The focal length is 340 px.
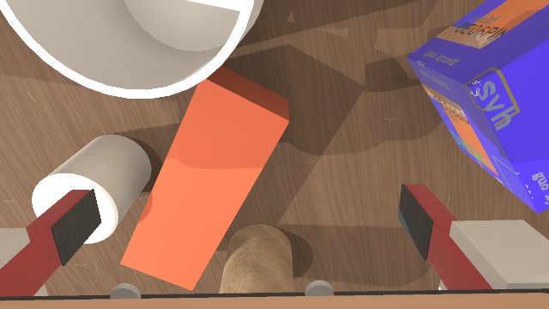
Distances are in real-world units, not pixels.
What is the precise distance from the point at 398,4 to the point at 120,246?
0.244 m

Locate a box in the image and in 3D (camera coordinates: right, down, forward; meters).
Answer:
[496, 91], at (0.083, -0.024, 0.128)

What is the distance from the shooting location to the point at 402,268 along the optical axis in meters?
0.260

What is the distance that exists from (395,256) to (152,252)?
0.172 meters

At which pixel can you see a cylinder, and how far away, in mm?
[258,262], 208 mm

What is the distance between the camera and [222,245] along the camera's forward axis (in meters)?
0.252

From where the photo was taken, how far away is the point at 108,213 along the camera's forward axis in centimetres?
17.5

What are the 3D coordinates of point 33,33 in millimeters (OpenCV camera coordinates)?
(-75, -38, 107)

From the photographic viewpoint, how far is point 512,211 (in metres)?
0.238

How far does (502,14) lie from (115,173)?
0.207m

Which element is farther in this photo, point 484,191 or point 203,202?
point 484,191

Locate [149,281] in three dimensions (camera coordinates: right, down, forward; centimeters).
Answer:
(-9.8, 10.0, 26.7)

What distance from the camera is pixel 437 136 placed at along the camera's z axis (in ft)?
0.703

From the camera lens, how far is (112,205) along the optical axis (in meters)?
0.174

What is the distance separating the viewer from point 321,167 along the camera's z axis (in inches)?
8.83

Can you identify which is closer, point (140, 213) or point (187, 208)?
point (187, 208)

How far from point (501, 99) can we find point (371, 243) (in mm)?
149

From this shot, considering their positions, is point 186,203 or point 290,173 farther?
point 290,173

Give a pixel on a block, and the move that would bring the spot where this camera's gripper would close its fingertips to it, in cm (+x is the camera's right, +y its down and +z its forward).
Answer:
[206,176], offset (-2.8, -0.5, 6.7)

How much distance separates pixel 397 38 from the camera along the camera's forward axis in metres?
0.190
